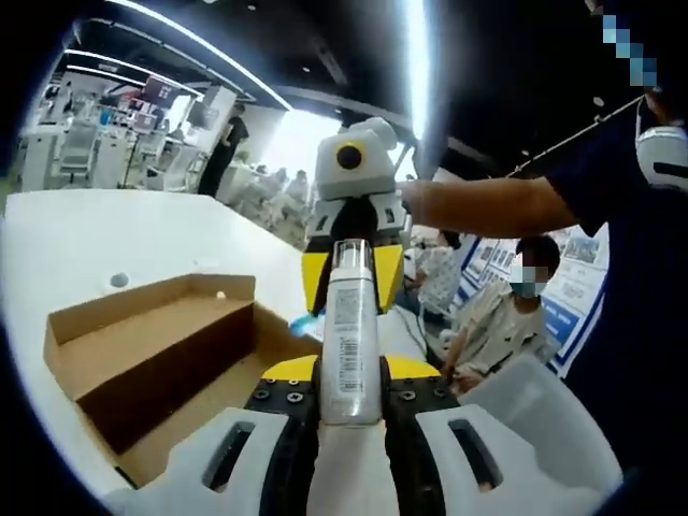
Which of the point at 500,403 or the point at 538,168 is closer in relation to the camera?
the point at 500,403

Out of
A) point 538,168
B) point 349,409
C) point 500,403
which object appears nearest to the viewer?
point 349,409

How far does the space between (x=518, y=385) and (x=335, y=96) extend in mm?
4846

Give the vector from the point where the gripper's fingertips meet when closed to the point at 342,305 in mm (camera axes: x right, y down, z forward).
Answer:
(-3, -24, -7)

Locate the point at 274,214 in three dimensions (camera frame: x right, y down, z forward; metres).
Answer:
(-1.351, -0.710, 3.731)

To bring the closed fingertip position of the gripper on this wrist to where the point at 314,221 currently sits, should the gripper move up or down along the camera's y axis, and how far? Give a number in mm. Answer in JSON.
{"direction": "up", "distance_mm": 81}

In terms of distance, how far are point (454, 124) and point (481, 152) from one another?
2.515 ft

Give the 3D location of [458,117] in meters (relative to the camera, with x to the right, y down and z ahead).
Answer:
(1.612, -2.097, 2.714)

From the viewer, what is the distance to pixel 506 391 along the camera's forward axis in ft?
0.88

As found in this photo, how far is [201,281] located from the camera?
1.116 feet

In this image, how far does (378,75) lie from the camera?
8.478ft

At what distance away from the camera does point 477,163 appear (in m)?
3.50

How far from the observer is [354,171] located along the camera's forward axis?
200 mm

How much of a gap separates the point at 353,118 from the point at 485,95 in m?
3.08

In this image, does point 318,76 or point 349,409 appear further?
point 318,76

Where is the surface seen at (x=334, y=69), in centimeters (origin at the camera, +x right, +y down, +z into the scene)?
(-28.3, -297.1, 271.2)

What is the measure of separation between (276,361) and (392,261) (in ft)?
0.87

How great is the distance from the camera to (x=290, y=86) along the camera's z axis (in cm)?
371.5

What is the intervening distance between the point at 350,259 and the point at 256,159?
5395 millimetres

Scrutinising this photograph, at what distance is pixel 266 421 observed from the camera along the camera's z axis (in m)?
0.05

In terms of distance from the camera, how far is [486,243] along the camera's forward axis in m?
3.54

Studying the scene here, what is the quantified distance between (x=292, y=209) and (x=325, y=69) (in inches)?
99.99

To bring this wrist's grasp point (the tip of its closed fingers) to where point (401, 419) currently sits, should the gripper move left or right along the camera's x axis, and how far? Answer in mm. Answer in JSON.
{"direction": "right", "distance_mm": 18}

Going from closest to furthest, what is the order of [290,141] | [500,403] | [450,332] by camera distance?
[500,403] < [450,332] < [290,141]

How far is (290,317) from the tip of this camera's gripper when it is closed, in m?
0.38

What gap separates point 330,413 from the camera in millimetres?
76

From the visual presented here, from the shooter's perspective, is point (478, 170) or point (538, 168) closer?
point (538, 168)
